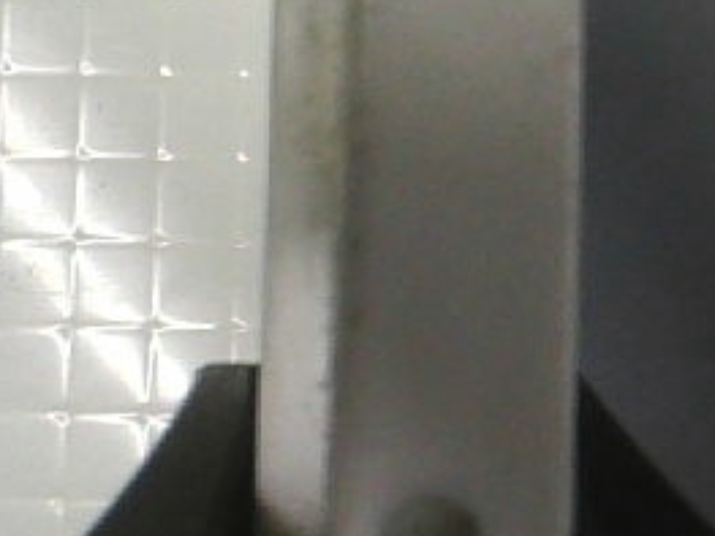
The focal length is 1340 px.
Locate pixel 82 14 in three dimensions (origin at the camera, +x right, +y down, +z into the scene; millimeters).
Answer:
(-59, -55, 289)

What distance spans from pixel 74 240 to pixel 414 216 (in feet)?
0.74

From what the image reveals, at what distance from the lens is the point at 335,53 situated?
80 millimetres

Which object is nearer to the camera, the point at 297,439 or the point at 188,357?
the point at 297,439

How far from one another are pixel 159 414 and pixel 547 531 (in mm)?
223

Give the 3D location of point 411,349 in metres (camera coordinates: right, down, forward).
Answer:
(0.003, 0.005, 0.079)

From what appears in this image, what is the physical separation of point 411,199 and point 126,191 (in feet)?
0.72

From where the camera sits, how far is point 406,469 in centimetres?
7.9

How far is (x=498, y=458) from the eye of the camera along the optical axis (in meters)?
0.08

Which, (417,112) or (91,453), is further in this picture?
(91,453)

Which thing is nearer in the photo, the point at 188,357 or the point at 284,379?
the point at 284,379

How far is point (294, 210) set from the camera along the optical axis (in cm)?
8.3

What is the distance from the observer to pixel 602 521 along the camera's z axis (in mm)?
94

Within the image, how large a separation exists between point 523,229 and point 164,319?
0.22 m

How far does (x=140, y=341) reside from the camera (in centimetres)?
29.6

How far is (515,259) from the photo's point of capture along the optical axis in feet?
0.26

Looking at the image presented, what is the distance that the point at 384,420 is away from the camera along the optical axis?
3.11 inches

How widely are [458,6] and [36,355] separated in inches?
9.13

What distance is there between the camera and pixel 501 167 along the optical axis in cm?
7.9

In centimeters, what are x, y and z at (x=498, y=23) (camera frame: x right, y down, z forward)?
(0.8, -1.4, 7.9)
